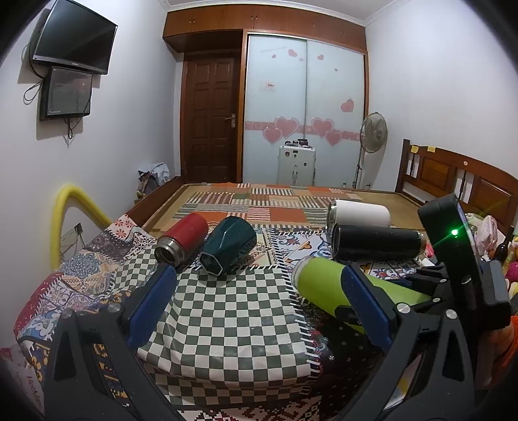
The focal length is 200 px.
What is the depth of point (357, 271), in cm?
9.5
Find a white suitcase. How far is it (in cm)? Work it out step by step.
Position in the image: (295, 170)
Opposite edges: (278, 162), (314, 165)
Apparent span = √((314 − 278)² + (165 − 162)²) = 36 px
True span ≈ 35.1 cm
Distance from the camera = focal length × true span / apparent span = 200 × 35.1 / 36 = 195.0 cm
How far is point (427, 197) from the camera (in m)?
1.148
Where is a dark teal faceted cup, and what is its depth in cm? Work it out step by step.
Position in the image: (232, 239)
Opposite edges: (206, 270), (247, 222)
Apparent span = √((247 − 206)² + (270 − 222)²) = 63 px
True span ≈ 9.9 cm
Distance from the camera = focal length × true span / apparent span = 200 × 9.9 / 63 = 31.4 cm
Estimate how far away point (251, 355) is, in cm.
16.2
